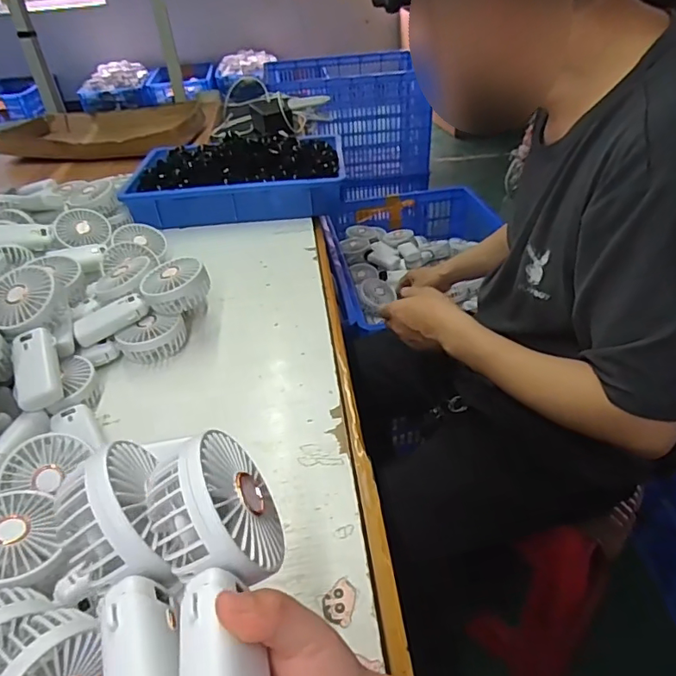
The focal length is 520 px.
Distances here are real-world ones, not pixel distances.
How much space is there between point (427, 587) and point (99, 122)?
1493 mm

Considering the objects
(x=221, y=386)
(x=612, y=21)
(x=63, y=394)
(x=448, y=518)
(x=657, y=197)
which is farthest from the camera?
(x=448, y=518)

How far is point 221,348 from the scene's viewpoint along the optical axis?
2.317ft

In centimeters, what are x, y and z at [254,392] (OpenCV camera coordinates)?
(-10.2, 6.7, 63.2)

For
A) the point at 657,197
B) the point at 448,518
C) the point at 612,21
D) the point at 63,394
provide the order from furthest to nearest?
the point at 448,518
the point at 63,394
the point at 612,21
the point at 657,197

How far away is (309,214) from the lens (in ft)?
3.237

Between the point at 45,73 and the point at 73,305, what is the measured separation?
136.3cm

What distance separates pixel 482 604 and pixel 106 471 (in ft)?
2.850

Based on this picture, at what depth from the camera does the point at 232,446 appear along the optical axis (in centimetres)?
32.1

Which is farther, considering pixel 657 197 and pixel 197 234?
pixel 197 234

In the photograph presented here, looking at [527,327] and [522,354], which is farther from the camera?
[527,327]

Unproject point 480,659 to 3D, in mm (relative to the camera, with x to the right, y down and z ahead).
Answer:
(252, 567, 915)

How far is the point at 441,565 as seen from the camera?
37.55 inches

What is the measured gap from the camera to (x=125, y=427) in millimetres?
601

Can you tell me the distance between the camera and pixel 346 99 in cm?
187.6

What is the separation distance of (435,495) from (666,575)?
22.27 inches

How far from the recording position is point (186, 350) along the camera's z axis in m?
0.707

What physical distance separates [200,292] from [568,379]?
0.462 m

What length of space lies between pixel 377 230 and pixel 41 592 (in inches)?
48.60

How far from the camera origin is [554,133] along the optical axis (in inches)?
23.72

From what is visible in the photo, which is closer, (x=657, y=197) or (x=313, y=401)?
(x=657, y=197)

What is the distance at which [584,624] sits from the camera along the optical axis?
35.90 inches

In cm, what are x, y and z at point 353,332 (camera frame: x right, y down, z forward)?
(3.0, -1.1, 101.5)
